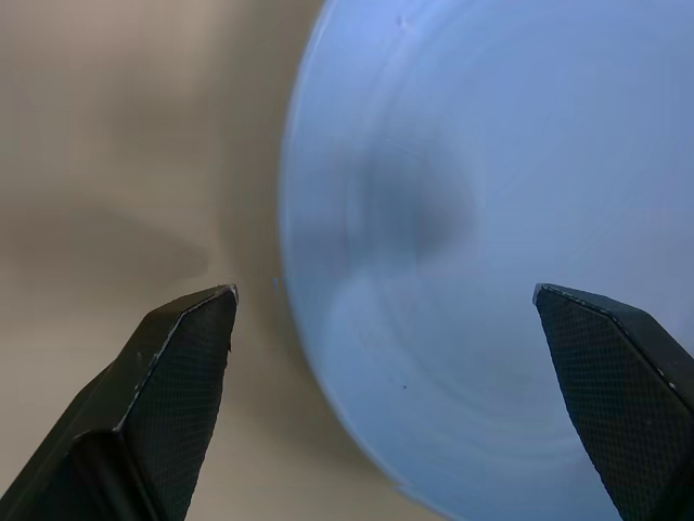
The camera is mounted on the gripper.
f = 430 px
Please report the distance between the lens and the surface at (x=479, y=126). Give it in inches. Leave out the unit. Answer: 4.8
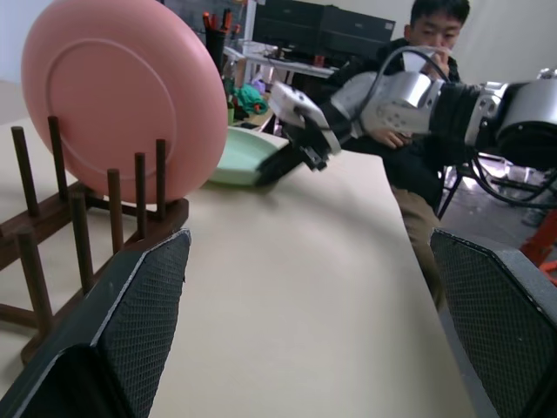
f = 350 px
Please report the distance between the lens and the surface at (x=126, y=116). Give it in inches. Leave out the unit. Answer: 11.4
